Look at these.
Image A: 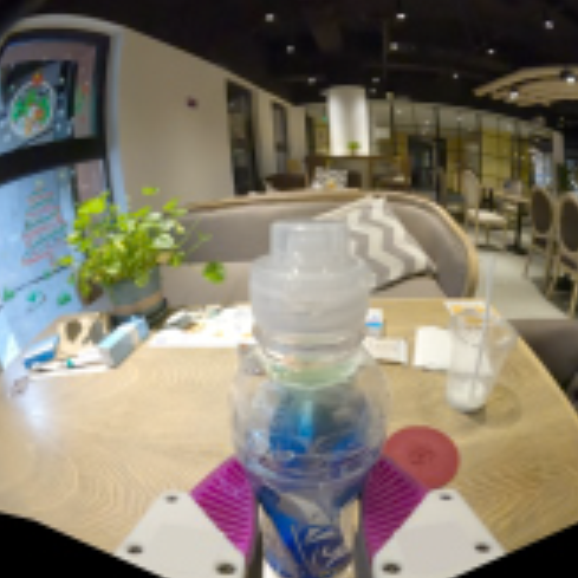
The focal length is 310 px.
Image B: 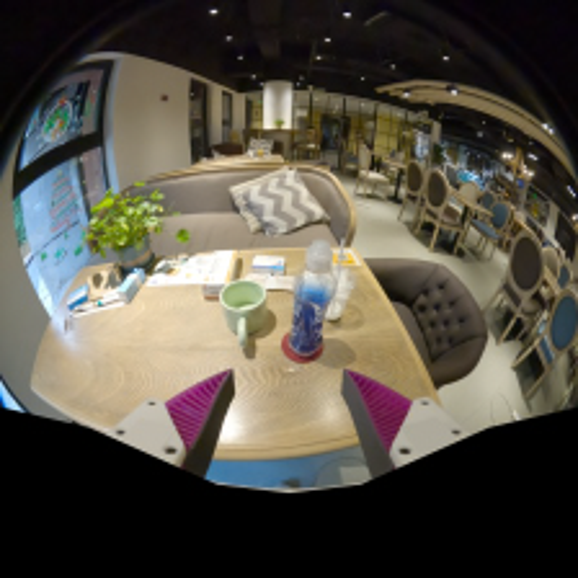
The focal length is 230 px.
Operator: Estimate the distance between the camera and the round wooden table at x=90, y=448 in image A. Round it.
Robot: 0.31 m
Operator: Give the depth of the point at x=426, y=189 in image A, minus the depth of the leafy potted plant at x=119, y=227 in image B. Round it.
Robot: 5.07 m
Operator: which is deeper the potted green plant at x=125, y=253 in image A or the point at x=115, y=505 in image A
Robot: The potted green plant at x=125, y=253 in image A
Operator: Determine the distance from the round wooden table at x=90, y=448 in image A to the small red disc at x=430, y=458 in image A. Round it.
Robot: 0.43 m
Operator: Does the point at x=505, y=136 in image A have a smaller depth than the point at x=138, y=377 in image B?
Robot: No
